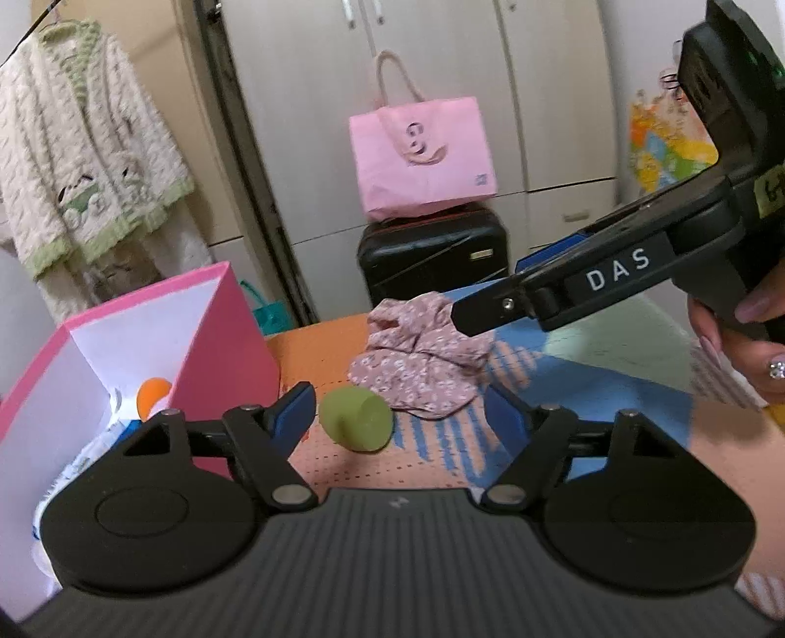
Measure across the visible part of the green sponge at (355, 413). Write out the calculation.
Physical size ~ 4.1 cm
Edge pixels: (355, 386), (355, 451)
Apparent size = 451 - 386 = 65 px
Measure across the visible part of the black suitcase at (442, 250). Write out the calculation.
Physical size ~ 34.8 cm
Edge pixels: (360, 267), (506, 238)
Apparent size = sqrt((506 - 360)**2 + (267 - 238)**2) = 149 px
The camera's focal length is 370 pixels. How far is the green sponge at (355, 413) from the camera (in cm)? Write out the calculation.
Depth = focal length * physical size / apparent size = 370 * 4.1 / 65 = 23.3 cm
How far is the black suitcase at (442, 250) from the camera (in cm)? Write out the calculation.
Depth = focal length * physical size / apparent size = 370 * 34.8 / 149 = 86.4 cm
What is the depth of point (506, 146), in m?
0.919
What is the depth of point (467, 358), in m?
0.247
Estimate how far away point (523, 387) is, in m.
0.240
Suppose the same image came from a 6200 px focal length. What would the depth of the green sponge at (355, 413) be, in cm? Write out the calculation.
Depth = focal length * physical size / apparent size = 6200 * 4.1 / 65 = 391.1 cm
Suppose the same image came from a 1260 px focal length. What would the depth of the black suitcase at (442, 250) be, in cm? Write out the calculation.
Depth = focal length * physical size / apparent size = 1260 * 34.8 / 149 = 294.3 cm
